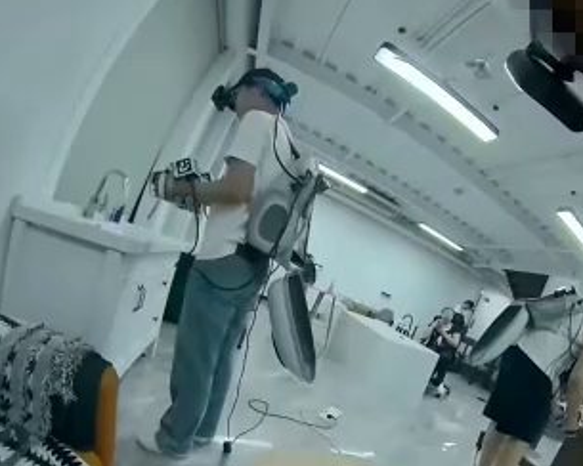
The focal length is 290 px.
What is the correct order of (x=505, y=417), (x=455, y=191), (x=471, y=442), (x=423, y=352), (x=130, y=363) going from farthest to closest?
(x=455, y=191) > (x=423, y=352) > (x=471, y=442) > (x=130, y=363) > (x=505, y=417)

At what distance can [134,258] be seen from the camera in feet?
3.767

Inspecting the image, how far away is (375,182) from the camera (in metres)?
4.645

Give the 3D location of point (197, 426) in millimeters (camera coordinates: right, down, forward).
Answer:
(-430, 729, 1029)

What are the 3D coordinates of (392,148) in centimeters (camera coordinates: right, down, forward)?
(127.6, -119.9, 389.6)

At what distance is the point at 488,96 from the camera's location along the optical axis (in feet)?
7.121

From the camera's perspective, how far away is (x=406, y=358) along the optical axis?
2.427 m

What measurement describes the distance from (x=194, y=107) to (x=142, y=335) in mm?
2085

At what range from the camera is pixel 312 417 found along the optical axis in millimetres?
1599

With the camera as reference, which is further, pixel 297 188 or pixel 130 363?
pixel 130 363

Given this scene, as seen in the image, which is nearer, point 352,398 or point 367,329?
point 352,398

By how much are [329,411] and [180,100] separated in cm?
280.5

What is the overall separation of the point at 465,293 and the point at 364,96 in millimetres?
3204

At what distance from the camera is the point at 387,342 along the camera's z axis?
2.436 m

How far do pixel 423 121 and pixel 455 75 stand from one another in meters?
0.972

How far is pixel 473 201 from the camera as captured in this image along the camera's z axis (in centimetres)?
373.8

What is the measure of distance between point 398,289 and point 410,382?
2.020 meters

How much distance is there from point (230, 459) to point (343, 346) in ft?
7.457

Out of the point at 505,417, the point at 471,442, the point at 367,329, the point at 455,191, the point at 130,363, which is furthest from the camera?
the point at 455,191

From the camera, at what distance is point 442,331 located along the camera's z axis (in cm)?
299.2

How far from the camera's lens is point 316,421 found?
1553 millimetres

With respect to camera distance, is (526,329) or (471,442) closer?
(526,329)

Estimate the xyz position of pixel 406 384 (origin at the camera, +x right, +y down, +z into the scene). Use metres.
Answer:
(1.067, 1.450, 2.387)
